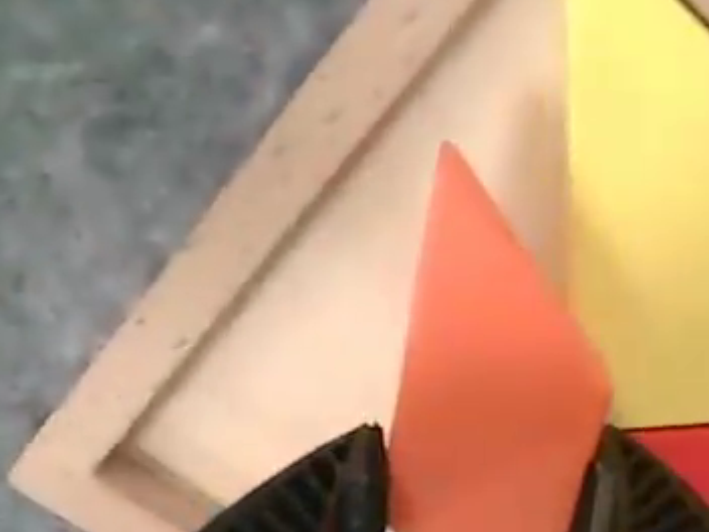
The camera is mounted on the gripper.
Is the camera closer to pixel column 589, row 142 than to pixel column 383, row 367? yes
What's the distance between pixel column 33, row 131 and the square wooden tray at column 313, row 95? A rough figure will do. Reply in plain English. Estimated: 4 centimetres.
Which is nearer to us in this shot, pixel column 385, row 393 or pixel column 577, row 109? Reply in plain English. Pixel column 577, row 109 is closer.
